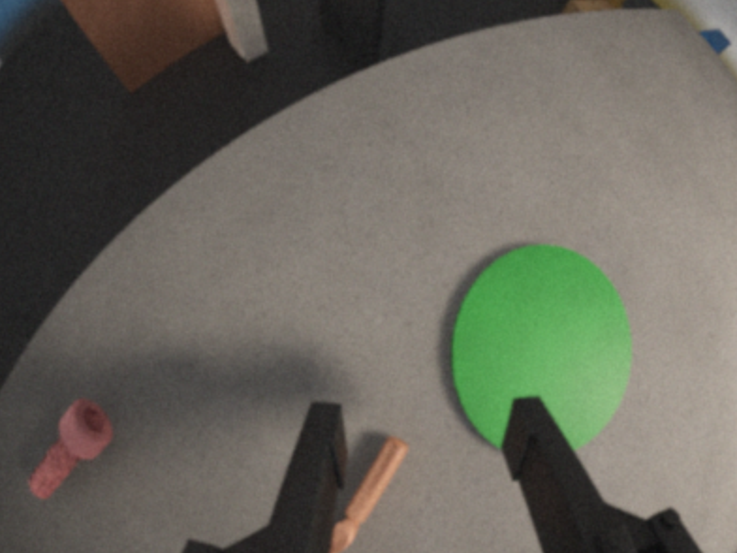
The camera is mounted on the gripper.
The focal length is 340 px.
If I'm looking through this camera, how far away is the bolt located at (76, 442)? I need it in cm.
Roughly 9.6 centimeters.
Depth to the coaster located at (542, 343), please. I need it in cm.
12.9 centimeters or so.
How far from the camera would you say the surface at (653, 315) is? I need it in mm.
That's 137 millimeters.
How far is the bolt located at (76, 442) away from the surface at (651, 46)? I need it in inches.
Somewhere around 20.3 inches.
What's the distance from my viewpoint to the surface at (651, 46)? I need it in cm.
Somewhere near 19.4 centimeters.
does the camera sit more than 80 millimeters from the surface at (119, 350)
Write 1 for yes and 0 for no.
1
